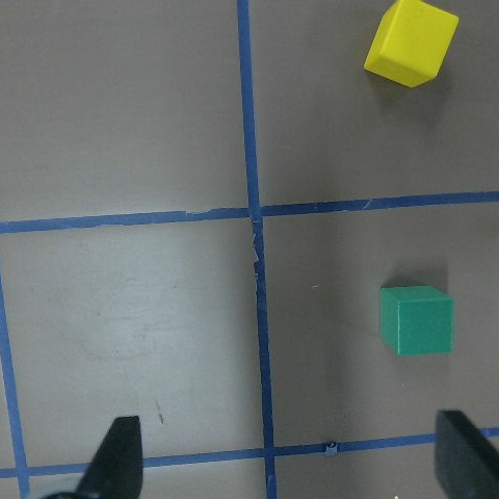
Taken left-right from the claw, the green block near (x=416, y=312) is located 13.2 cm right.
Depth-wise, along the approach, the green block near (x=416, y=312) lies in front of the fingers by 24.9 cm.
